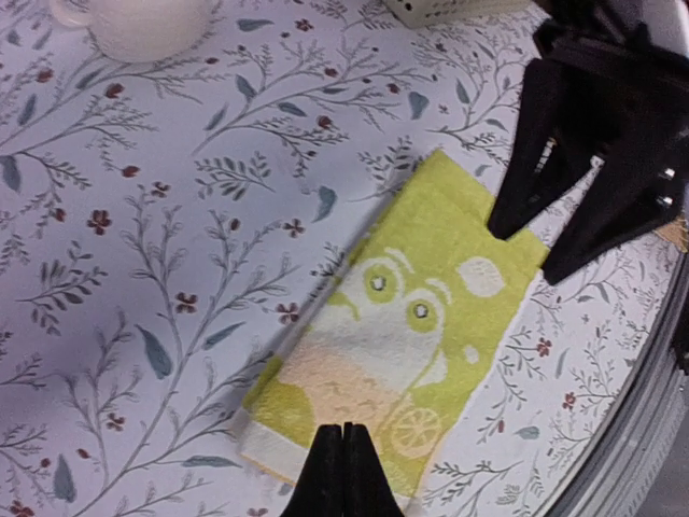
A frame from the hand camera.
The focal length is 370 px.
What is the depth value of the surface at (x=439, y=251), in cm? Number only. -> 24.8
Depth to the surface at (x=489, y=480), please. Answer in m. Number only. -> 0.230
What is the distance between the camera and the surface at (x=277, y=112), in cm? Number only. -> 25.4
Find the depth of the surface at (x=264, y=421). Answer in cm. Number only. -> 17.9
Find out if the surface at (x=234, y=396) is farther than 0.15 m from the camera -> yes
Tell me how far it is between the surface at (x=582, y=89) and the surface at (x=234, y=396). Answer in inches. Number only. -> 9.4
